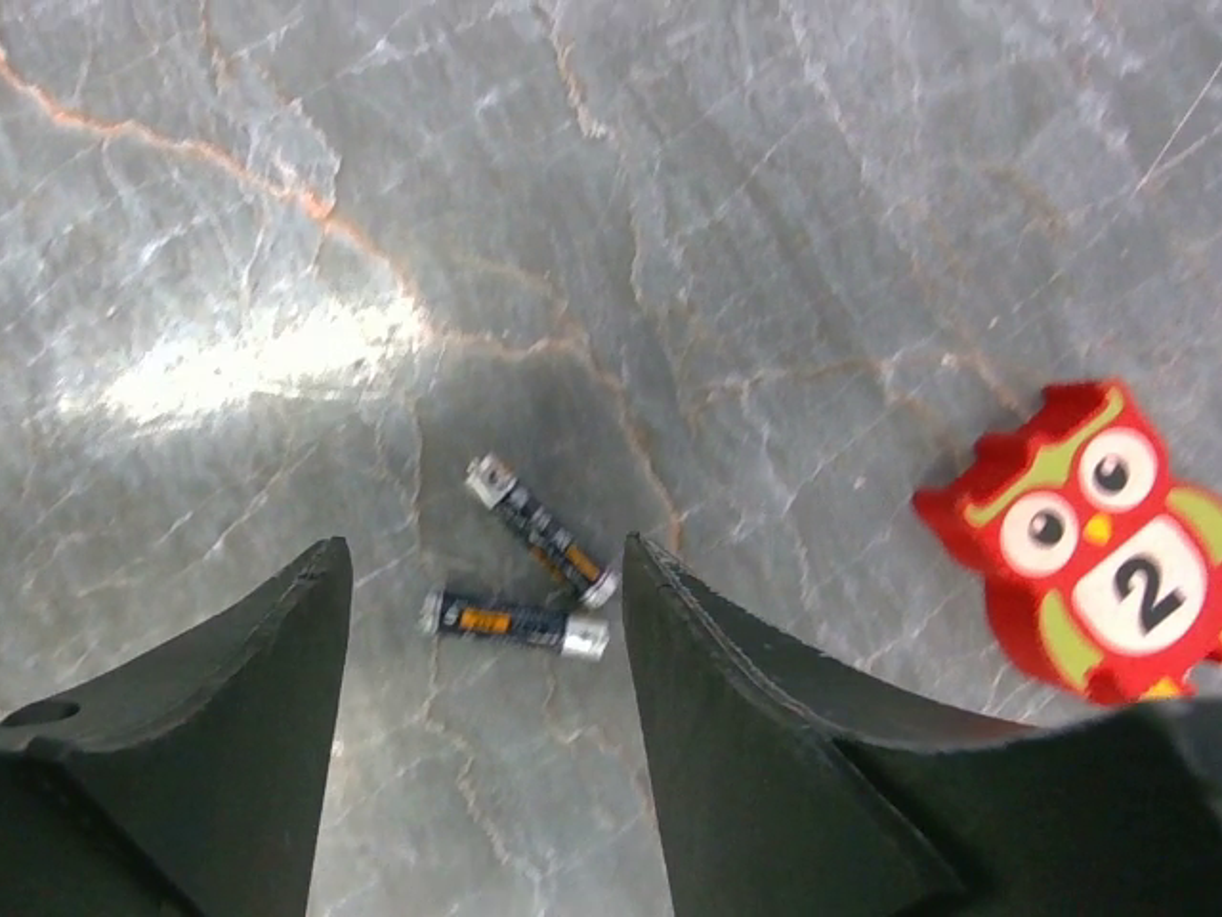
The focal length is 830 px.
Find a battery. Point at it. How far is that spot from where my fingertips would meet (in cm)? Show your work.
Where the fingertips would meet: at (484, 556), depth ≈ 14.9 cm
Battery: at (493, 482), depth ≈ 18.9 cm
Forward = object depth − fingertip depth = 18.9 − 14.9 = 4.0 cm
Right of the fingertips ≈ 0.2 cm
Down from the fingertips ≈ -1.2 cm
Total distance = √(forward² + right² + down²) = √(4.0² + 0.2² + (-1.2)²) = 4.2 cm
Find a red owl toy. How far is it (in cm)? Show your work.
Pixel: (1106, 545)
Edges: (1007, 433), (1189, 672)
Apparent size = √((1189 − 1007)² + (672 − 433)²) = 300 px
Actual size ≈ 6.6 cm
Distance = focal length × actual size ÷ apparent size = 830 × 6.6 ÷ 300 = 18.3 cm
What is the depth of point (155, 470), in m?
0.188
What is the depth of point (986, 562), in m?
0.185
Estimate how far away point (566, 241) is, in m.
0.192
